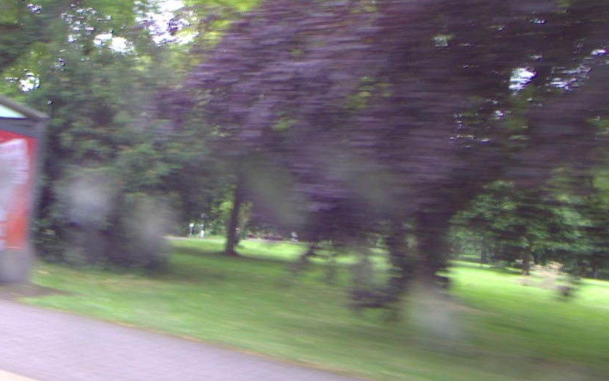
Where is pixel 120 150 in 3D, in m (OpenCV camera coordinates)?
(-3.81, -0.80, 14.79)

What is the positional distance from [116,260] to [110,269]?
160 centimetres

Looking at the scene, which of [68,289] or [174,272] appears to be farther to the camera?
[174,272]

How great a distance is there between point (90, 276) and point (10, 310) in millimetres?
5758

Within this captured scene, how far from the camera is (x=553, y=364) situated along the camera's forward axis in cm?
1057

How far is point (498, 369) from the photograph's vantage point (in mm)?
9279

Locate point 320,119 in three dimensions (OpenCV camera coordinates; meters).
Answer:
(0.15, -0.74, 8.23)

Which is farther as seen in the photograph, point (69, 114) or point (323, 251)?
point (69, 114)

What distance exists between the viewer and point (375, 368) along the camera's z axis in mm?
7934

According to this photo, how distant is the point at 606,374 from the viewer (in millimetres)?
10407

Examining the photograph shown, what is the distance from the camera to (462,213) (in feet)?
39.3

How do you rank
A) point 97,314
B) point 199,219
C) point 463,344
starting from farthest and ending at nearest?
point 199,219, point 463,344, point 97,314

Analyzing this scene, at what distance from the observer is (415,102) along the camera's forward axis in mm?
6992

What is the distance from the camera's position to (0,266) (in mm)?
10355

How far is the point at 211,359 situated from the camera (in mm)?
7282

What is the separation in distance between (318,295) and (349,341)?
7.25m

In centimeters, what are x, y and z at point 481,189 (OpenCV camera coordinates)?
(252, 1, 1132)

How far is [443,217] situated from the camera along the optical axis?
9.61m

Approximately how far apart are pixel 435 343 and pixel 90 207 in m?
7.14

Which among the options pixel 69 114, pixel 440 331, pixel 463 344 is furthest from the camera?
pixel 69 114

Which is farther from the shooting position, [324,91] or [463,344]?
[463,344]

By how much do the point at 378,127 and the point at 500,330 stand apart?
29.4ft

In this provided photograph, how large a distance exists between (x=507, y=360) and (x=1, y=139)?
770 cm
